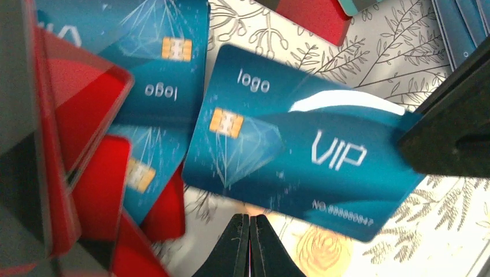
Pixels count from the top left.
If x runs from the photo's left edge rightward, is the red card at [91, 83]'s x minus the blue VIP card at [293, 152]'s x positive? No
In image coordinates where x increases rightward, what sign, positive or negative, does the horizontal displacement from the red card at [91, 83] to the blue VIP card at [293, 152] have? Positive
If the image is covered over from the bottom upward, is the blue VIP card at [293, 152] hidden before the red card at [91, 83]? Yes
